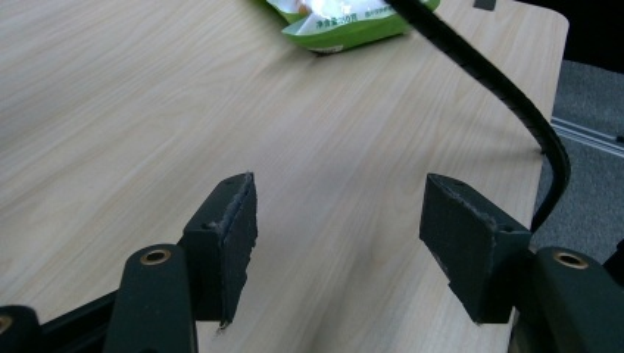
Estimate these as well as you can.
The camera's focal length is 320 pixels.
The z-distance from the camera to the point at <224, 281> is 7.2 centimetres.
Checking the point at <275, 36> against the point at <339, 194>, the farther from the camera turns out to be the point at <275, 36>.
The point at <265, 175> sits 20.4 centimetres from the camera.
The real-world distance between the point at <339, 194> and the point at <265, 175> is approximately 4.8 centimetres.
The point at <471, 174> appears at a camera distance of 20.7 centimetres.
Of the point at <168, 113> and the point at <75, 293>, the more remote from the camera is the point at <168, 113>.
The point at <75, 293> and the point at <224, 281> are 13.7 centimetres apart.
